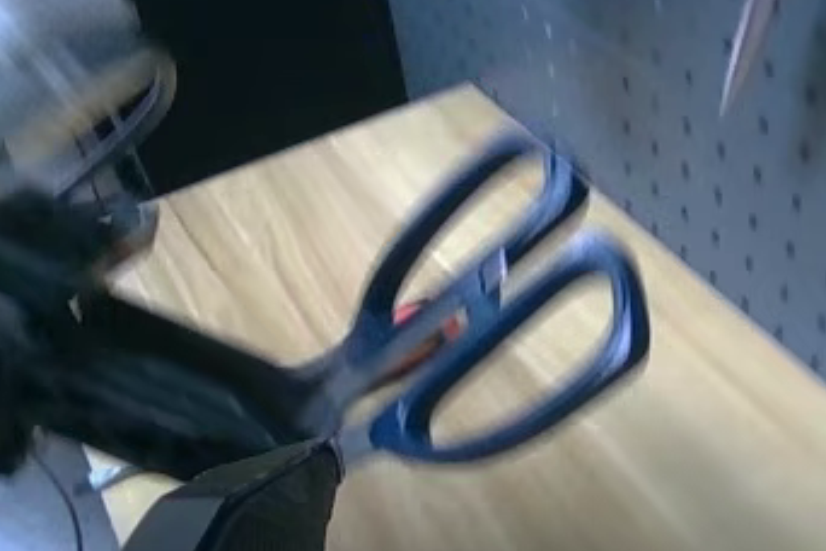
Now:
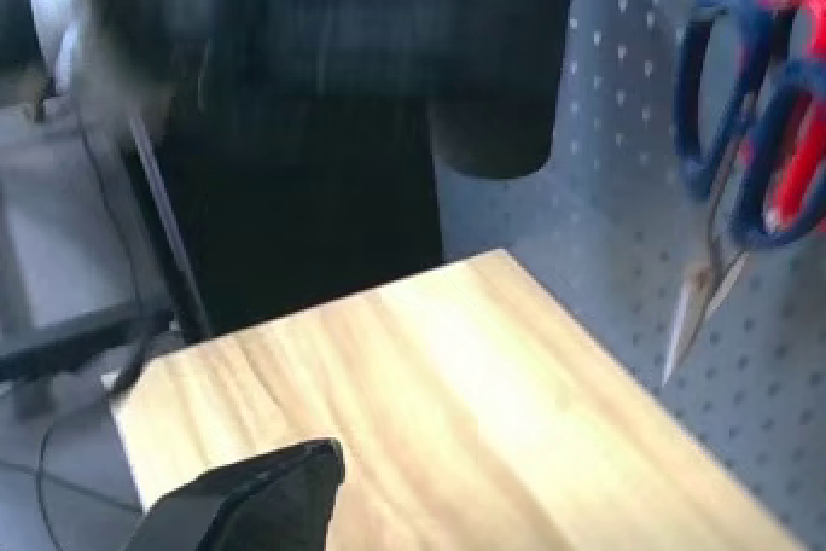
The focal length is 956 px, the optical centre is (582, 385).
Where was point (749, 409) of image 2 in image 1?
[767, 232]
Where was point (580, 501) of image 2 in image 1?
[572, 357]
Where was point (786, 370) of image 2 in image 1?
[811, 176]
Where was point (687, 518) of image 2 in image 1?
[697, 368]
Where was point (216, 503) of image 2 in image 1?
on the gripper
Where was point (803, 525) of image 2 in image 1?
out of view
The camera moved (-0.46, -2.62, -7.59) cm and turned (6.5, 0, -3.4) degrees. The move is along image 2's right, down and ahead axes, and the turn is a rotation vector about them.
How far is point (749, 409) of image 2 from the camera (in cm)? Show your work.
Same point in image 1: (767, 232)
Lens distortion: small
Without the rotation = (767, 232) rotated by (-6.5, 0, 3.4) degrees = (770, 353)
Disparity in y = 353 − 409 = -56 px
Pixels from centre = 353 − 385 = -32 px
Depth = (focal length × move down − pixels from centre × move ahead) ÷ disparity = (956 × (-2.62) − (-32) × (-7.59)) ÷ (-56) = (-2504.72 − 242.88) ÷ (-56) = -2747.6 ÷ (-56) = 49.1 cm
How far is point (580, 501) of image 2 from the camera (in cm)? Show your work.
Same point in image 1: (572, 357)
Lens distortion: small
Without the rotation = (572, 357) rotated by (-6.5, 0, 3.4) degrees = (570, 465)
Disparity in y = 465 − 501 = -36 px
Pixels from centre = 465 − 385 = 80 px
Depth = (focal length × move down − pixels from centre × move ahead) ÷ disparity = (956 × (-2.62) − 80 × (-7.59)) ÷ (-36) = (-2504.72 − (-607.2)) ÷ (-36) = -1897.52 ÷ (-36) = 52.7 cm
